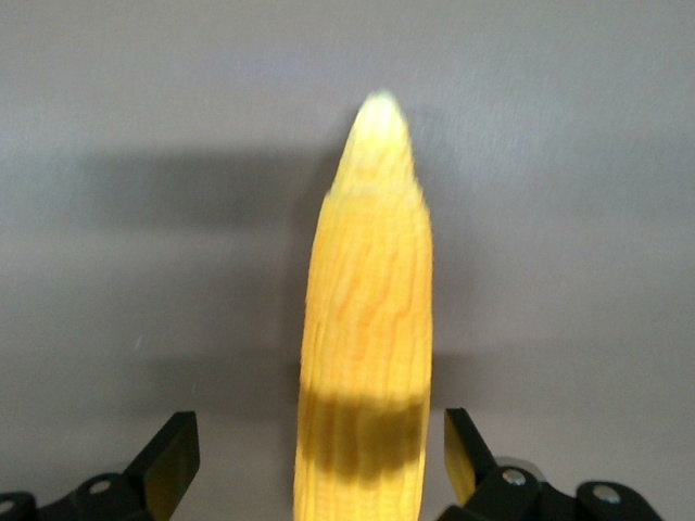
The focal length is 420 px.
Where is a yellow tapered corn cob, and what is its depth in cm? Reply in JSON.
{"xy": [367, 322], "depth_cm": 13.6}
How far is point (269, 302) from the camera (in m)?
0.18
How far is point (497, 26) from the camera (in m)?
0.15
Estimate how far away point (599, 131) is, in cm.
15.8
